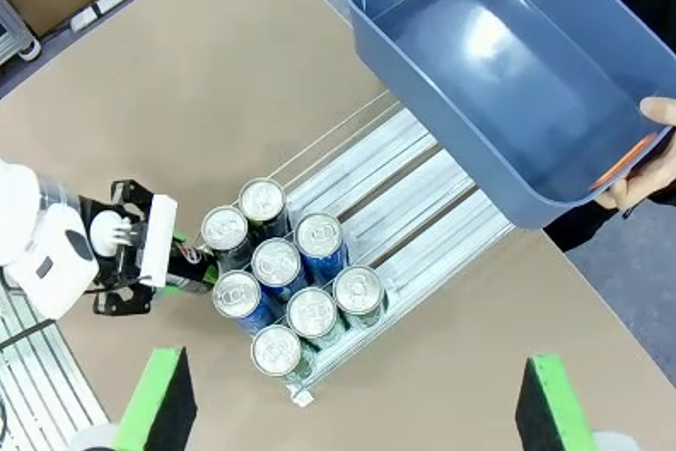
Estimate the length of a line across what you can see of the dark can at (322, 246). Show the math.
Real size ≈ 4.6 cm
Endpoints: (300, 255), (342, 240)
Apparent size = √((342 - 300)² + (255 - 240)²) = 45 px
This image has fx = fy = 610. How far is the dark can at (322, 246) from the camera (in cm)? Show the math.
Distance from the camera = focal length × real size / apparent size = 610 × 4.6 / 45 = 62.4 cm
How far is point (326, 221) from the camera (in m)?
0.65
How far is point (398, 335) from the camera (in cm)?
74.1
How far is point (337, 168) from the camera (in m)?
0.81
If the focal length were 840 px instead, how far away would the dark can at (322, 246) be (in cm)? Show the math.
Distance from the camera = focal length × real size / apparent size = 840 × 4.6 / 45 = 85.9 cm
